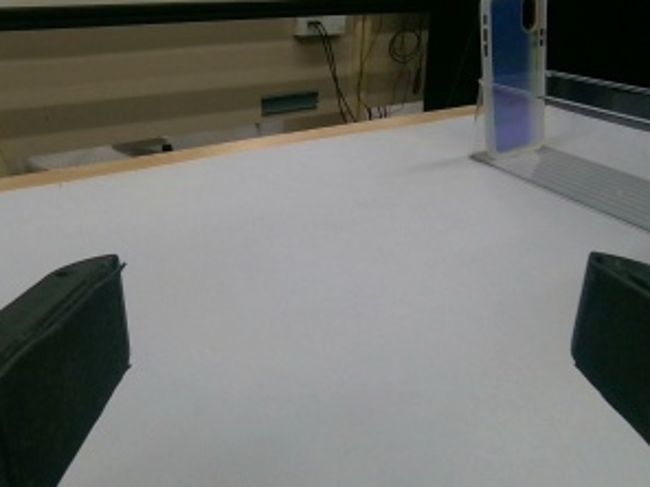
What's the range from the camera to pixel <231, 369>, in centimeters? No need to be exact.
22 cm
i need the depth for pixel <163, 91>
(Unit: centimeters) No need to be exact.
140 cm
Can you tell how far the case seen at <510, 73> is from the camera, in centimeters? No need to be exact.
45 cm
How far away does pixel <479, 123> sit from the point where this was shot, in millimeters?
449 mm
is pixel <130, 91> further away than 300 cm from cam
no
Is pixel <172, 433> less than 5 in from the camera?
no
